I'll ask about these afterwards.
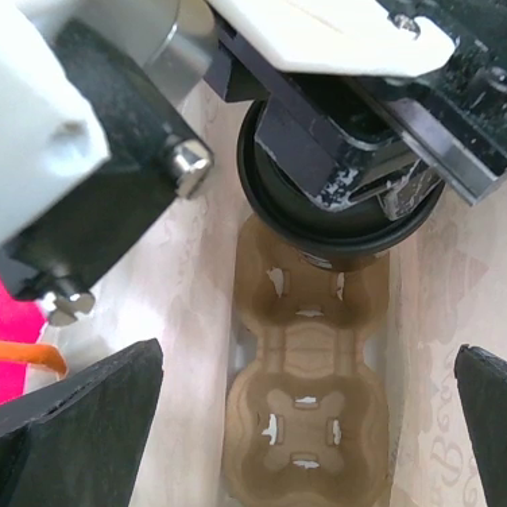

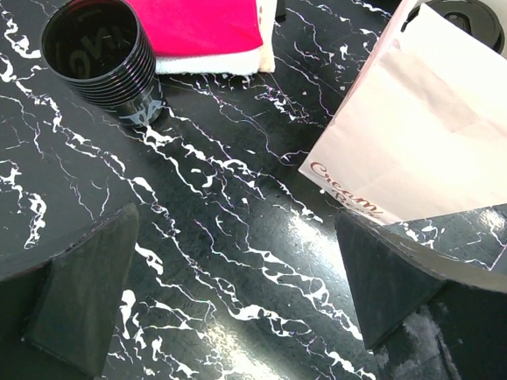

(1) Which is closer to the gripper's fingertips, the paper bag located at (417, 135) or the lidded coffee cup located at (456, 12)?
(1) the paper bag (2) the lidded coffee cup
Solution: (1) the paper bag
